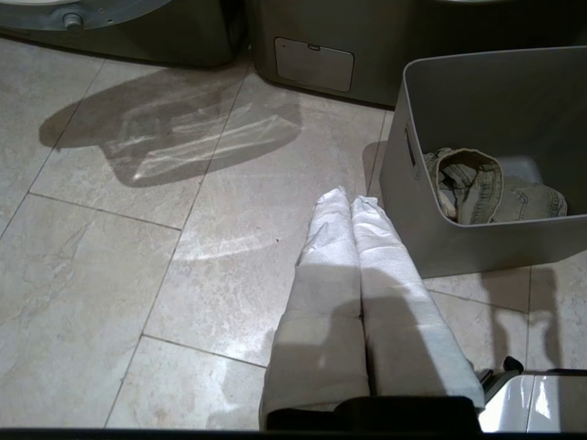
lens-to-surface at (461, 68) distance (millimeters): 567
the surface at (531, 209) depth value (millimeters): 724
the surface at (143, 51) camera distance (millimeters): 907
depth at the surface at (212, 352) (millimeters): 690
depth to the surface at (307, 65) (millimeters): 808
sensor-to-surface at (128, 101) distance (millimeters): 904
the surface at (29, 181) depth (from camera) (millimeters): 830
